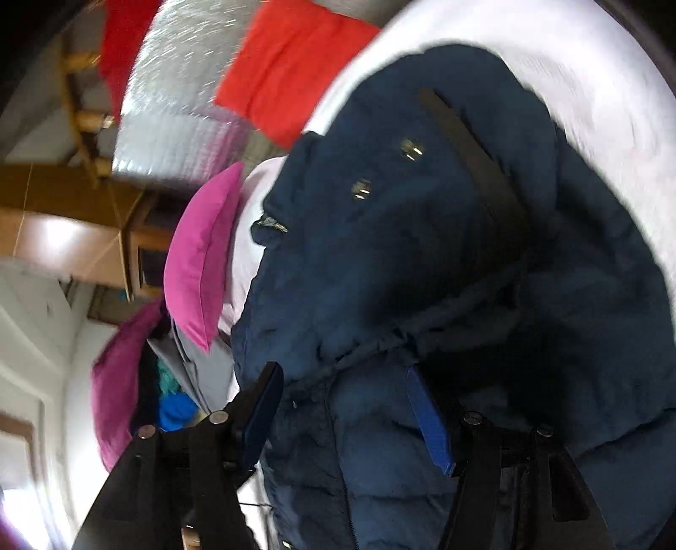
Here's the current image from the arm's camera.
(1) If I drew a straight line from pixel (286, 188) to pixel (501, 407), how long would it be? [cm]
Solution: 30.5
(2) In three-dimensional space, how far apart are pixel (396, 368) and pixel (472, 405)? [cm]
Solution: 5.2
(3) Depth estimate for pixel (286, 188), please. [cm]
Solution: 29.4
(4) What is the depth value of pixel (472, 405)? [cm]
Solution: 10.1
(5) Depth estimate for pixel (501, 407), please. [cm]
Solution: 9.1
